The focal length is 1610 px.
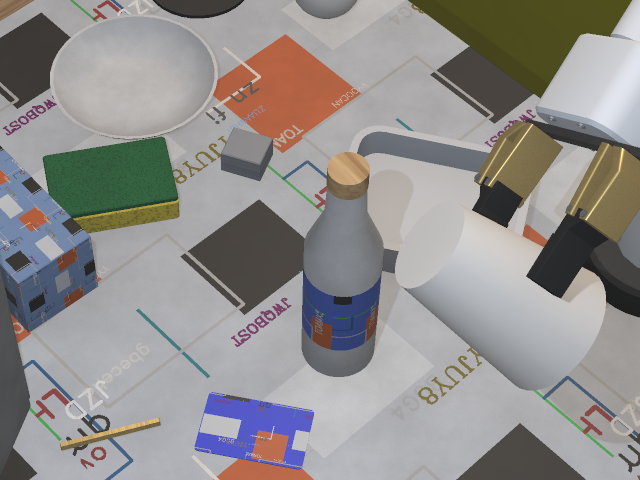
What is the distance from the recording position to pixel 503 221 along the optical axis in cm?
102.2

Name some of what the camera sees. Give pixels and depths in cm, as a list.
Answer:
- bottle [342, 274]: 119.0 cm
- cup [499, 295]: 94.2 cm

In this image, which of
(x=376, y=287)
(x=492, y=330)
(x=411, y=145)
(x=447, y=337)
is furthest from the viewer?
(x=411, y=145)

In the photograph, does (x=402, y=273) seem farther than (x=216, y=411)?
No

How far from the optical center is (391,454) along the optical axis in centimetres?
126.3

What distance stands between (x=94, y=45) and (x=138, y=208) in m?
0.202

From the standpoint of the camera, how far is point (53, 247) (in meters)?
1.285

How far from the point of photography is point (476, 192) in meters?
1.416

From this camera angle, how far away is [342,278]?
3.911ft

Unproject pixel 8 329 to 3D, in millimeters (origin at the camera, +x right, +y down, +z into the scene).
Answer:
(-228, 66, 1182)

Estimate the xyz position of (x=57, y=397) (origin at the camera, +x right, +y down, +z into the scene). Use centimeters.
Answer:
(-20.9, 12.5, 128.6)

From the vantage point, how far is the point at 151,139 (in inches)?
55.35

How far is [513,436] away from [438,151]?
0.278 m

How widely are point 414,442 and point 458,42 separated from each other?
1.425ft

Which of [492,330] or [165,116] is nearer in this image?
[492,330]

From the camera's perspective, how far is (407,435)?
1.273 m

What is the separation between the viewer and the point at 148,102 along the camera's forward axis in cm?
146.7

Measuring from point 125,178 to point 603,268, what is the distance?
1.345 ft
